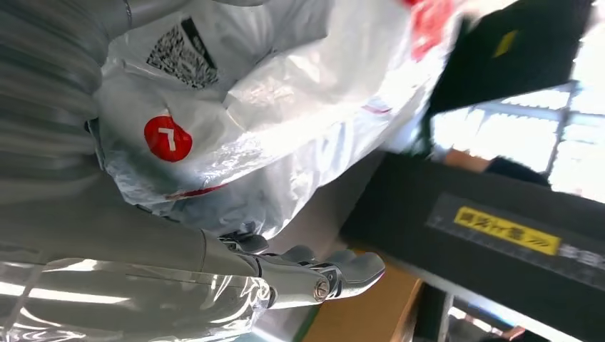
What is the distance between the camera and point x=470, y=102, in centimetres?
About 59.7 centimetres

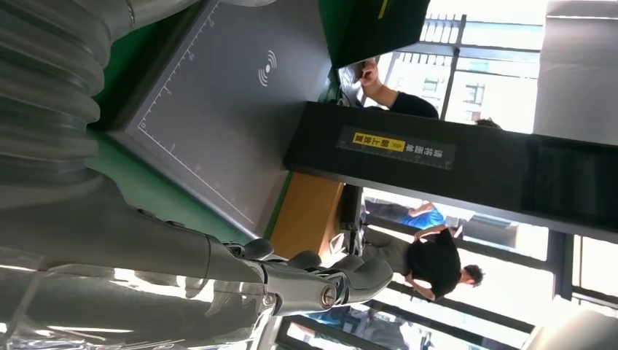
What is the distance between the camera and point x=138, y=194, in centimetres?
About 32.9 centimetres

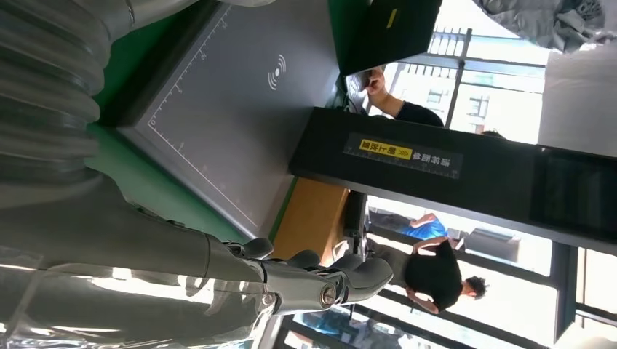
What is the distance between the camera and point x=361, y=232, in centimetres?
About 70.5 centimetres

